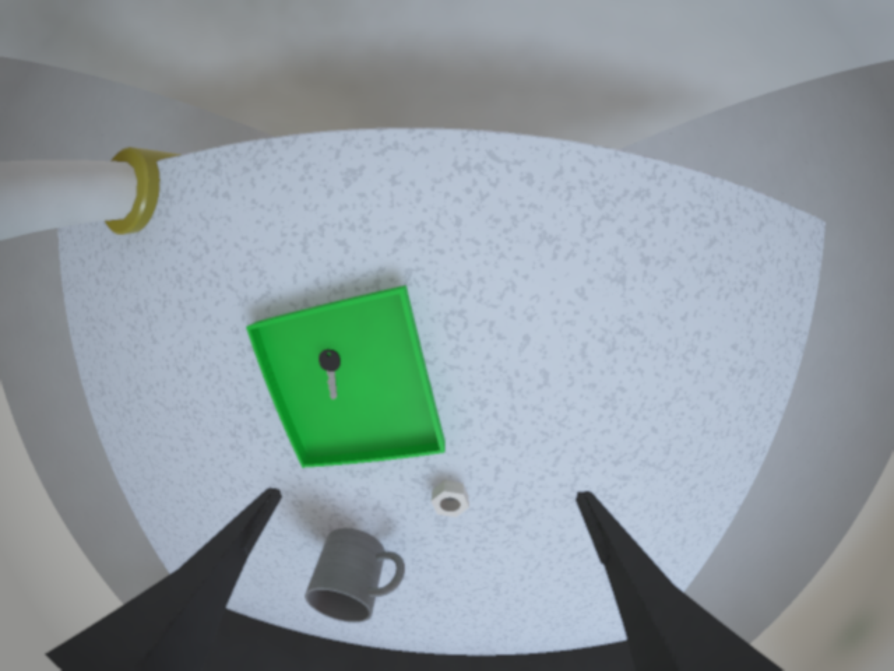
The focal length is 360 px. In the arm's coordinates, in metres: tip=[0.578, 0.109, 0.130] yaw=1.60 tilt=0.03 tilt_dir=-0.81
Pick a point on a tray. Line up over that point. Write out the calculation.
Tray: pixel (365, 379)
Where the gripper would land: (447, 330)
Offset right in the picture ≈ -0.069 m
Offset up in the picture ≈ -0.041 m
Picture right, in the arm's axes = (cos(yaw), sin(yaw)) = (cos(1.60), sin(1.60)) = (-0.029, 1.000)
Picture up, in the arm's axes = (-sin(yaw), cos(yaw)) = (-1.000, -0.029)
Move = offset right × picture right + offset up × picture up = -0.069 × (-0.029, 1.000) + (-0.041) × (-1.000, -0.029) = (0.043, -0.068) m
New position = tip + move = (0.578, 0.109) + (0.043, -0.068) = (0.621, 0.041) m
Length of the move = √(0.043² + (-0.068)²) = 0.080 m
Lined up before the move (within 0.02 m)? 0.080 ≥ 0.02, so no
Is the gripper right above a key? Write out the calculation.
Key: pixel (330, 368)
Where the gripper would land: (447, 330)
Offset right in the picture ≈ -0.099 m
Offset up in the picture ≈ -0.030 m
Picture right, in the arm's axes = (cos(yaw), sin(yaw)) = (cos(1.60), sin(1.60)) = (-0.029, 1.000)
Picture up, in the arm's axes = (-sin(yaw), cos(yaw)) = (-1.000, -0.029)
Move = offset right × picture right + offset up × picture up = -0.099 × (-0.029, 1.000) + (-0.030) × (-1.000, -0.029) = (0.033, -0.098) m
New position = tip + move = (0.578, 0.109) + (0.033, -0.098) = (0.611, 0.011) m
Length of the move = √(0.033² + (-0.098)²) = 0.103 m
Lined up (within 0.02 m)? 0.103 ≥ 0.02, so no
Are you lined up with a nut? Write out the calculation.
Nut: pixel (450, 505)
Where the gripper would land: (447, 330)
Offset right in the picture ≈ 0.000 m
Offset up in the picture ≈ -0.177 m
Picture right, in the arm's axes = (cos(yaw), sin(yaw)) = (cos(1.60), sin(1.60)) = (-0.029, 1.000)
Picture up, in the arm's axes = (-sin(yaw), cos(yaw)) = (-1.000, -0.029)
Move = offset right × picture right + offset up × picture up = 0.000 × (-0.029, 1.000) + (-0.177) × (-1.000, -0.029) = (0.177, 0.005) m
New position = tip + move = (0.578, 0.109) + (0.177, 0.005) = (0.755, 0.114) m
Length of the move = √(0.177² + 0.005²) = 0.177 m
Lined up (within 0.02 m)? 0.177 ≥ 0.02, so no
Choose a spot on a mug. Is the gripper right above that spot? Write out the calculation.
Mug: pixel (351, 575)
Where the gripper would land: (447, 330)
Offset right in the picture ≈ -0.099 m
Offset up in the picture ≈ -0.233 m
Picture right, in the arm's axes = (cos(yaw), sin(yaw)) = (cos(1.60), sin(1.60)) = (-0.029, 1.000)
Picture up, in the arm's axes = (-sin(yaw), cos(yaw)) = (-1.000, -0.029)
Move = offset right × picture right + offset up × picture up = -0.099 × (-0.029, 1.000) + (-0.233) × (-1.000, -0.029) = (0.236, -0.092) m
New position = tip + move = (0.578, 0.109) + (0.236, -0.092) = (0.814, 0.017) m
Length of the move = √(0.236² + (-0.092)²) = 0.253 m
Lined up (within 0.02 m)? 0.253 ≥ 0.02, so no
